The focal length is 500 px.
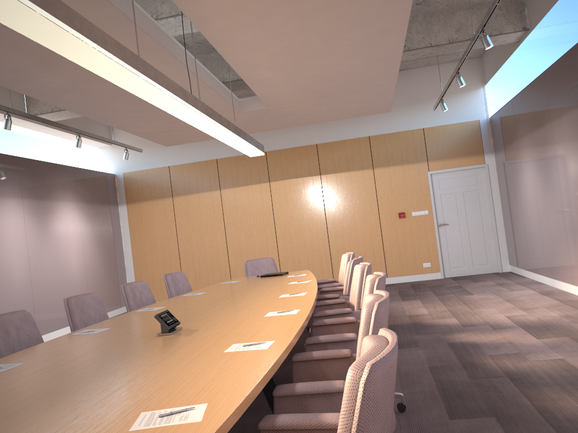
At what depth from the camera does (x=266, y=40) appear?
463cm

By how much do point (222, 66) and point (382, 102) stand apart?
102 inches

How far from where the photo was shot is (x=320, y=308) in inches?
184

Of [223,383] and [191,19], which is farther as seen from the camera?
[191,19]

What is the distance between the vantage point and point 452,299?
7.53 m

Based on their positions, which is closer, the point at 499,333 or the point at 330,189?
the point at 499,333

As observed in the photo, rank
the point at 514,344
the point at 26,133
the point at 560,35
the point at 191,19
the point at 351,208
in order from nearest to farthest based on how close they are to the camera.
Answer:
the point at 191,19 < the point at 514,344 < the point at 560,35 < the point at 26,133 < the point at 351,208

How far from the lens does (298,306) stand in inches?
147

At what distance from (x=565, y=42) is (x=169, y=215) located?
795 centimetres

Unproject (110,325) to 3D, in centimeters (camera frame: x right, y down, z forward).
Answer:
(-140, 86, 394)

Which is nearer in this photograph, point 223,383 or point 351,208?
point 223,383

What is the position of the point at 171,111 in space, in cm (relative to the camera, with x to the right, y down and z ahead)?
(-96, -85, 407)

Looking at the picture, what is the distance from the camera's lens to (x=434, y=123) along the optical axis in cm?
1004

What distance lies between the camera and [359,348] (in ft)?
7.48

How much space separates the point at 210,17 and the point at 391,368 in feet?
11.2

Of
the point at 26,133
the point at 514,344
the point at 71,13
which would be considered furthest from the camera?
the point at 26,133

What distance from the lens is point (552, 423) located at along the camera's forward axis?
116 inches

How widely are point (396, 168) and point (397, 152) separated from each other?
1.05ft

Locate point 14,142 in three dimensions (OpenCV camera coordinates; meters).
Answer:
(-4.66, -1.25, 8.50)

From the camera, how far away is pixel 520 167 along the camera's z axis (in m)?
8.35

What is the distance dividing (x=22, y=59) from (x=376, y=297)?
3.81 m

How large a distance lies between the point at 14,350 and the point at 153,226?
7.30 meters

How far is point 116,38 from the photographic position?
419 centimetres
